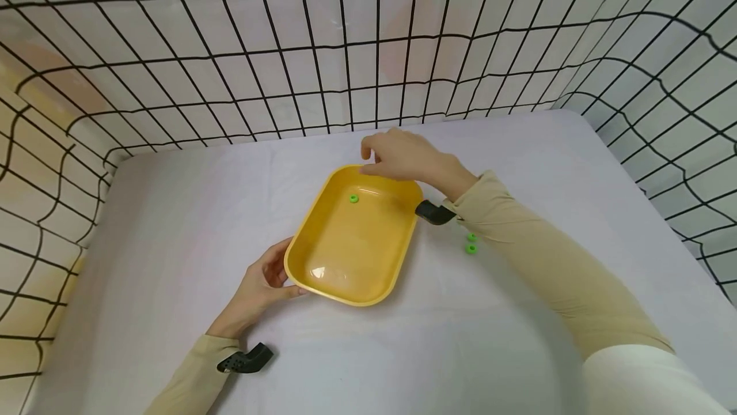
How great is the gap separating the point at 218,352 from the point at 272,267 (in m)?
0.133

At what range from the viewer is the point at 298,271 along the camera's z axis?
434 mm

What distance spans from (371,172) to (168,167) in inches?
17.70

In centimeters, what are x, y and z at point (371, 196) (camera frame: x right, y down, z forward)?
(1.8, -2.5, 51.8)

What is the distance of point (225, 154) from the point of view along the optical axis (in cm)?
58.1

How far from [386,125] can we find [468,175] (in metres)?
0.337

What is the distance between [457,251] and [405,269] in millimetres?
95

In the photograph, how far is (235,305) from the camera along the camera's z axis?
14.56 inches

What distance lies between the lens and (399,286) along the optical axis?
438 millimetres

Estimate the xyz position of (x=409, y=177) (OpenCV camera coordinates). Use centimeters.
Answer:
(5.3, -3.9, 31.5)

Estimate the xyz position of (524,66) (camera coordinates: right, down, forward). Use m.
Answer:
(0.302, -0.294, 0.519)

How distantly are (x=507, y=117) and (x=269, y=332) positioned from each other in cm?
66.0

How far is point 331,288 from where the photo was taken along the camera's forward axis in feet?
1.399

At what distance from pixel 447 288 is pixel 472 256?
2.84 inches

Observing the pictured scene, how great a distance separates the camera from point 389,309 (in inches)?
16.75

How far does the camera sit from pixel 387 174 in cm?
34.0

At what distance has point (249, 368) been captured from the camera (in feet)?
1.177

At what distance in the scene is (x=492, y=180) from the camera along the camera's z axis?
30.3cm
